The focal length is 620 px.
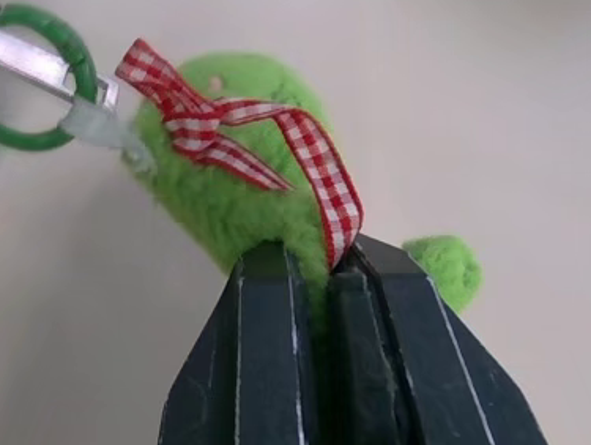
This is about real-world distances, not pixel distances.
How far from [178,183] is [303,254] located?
0.081 feet

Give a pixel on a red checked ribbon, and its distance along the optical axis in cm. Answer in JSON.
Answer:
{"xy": [322, 169], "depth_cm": 9.2}

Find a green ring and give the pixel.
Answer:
(27, 79)

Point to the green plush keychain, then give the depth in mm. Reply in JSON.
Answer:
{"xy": [234, 172], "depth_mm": 94}

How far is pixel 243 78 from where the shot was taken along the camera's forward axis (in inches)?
4.09

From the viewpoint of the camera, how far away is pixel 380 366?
67 millimetres

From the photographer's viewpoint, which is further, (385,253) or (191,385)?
(385,253)

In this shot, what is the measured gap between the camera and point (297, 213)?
0.090 m

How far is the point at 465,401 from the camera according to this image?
6.3 centimetres

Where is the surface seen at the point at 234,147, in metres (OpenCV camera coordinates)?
(-0.010, -0.012, 0.095)

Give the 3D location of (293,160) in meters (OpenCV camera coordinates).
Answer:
(0.000, -0.009, 0.093)

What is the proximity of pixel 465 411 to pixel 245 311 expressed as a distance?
25 millimetres

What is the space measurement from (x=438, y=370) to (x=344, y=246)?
0.027 meters

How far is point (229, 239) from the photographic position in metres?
0.094

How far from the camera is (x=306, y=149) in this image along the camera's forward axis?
9.3 cm

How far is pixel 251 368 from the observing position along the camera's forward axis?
6.4 centimetres

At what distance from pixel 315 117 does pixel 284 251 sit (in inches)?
0.91

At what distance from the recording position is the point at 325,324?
0.083 m
